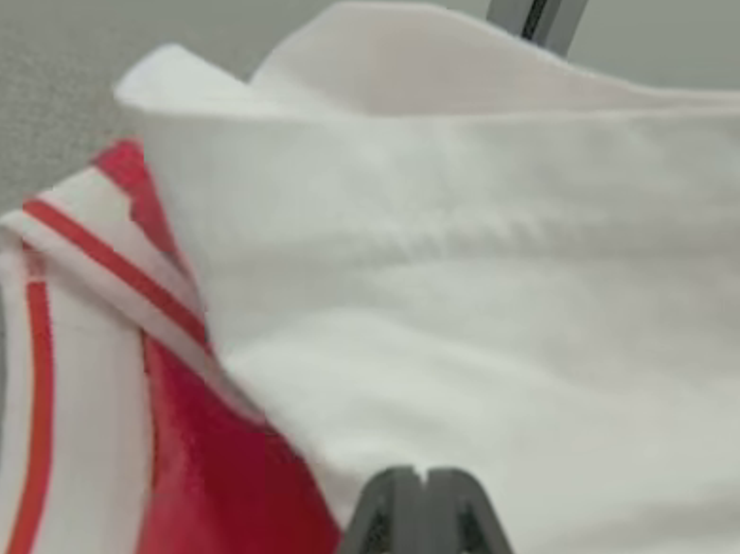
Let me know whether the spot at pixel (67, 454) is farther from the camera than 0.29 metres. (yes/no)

No

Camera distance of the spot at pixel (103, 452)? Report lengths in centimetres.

16.1

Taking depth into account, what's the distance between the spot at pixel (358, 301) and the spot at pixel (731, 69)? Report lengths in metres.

0.664

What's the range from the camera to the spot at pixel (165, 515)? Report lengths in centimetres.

15.2

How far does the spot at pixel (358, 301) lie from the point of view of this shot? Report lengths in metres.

0.140

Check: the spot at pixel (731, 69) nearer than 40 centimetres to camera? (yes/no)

No

